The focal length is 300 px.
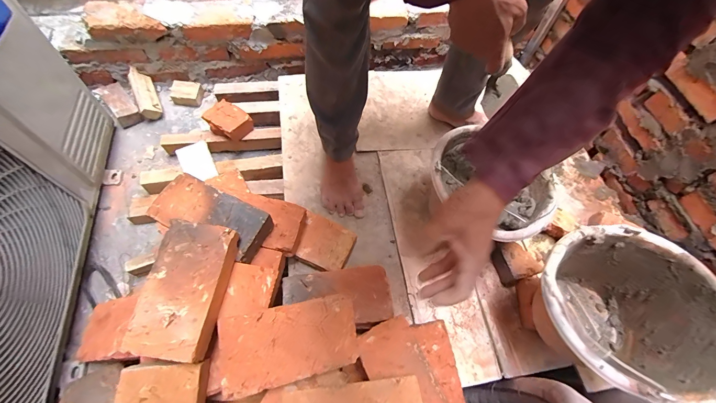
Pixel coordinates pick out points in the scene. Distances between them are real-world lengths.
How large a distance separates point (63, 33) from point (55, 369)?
0.81m

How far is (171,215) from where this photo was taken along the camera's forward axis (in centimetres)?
51.9

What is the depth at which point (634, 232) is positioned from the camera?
1.584ft

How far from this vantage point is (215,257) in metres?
0.45

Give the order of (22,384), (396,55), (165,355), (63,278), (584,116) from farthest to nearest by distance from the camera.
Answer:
(396,55) > (63,278) > (22,384) > (165,355) > (584,116)

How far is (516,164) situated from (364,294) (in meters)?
0.34

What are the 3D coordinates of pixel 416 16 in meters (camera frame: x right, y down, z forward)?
(0.172, -0.546, 0.898)

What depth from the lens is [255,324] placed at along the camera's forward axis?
1.379 ft

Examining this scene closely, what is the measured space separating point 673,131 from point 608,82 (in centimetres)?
65.1

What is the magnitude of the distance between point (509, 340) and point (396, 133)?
558 millimetres

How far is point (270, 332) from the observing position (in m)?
0.42

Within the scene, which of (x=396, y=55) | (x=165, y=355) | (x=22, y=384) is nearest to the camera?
(x=165, y=355)

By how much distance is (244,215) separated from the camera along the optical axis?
531mm

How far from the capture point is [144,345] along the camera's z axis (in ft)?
1.30

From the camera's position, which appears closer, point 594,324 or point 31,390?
point 31,390

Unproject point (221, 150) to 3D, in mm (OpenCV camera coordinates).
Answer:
(-369, -136, 820)

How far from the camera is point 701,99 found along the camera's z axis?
24.86 inches

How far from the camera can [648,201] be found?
0.76 metres

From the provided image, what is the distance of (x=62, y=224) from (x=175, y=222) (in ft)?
1.04

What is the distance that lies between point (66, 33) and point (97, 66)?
97 millimetres

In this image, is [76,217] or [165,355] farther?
[76,217]

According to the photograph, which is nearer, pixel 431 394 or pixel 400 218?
pixel 431 394

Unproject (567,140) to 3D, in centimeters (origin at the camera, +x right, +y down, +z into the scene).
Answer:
(19.6, -5.7, 28.5)
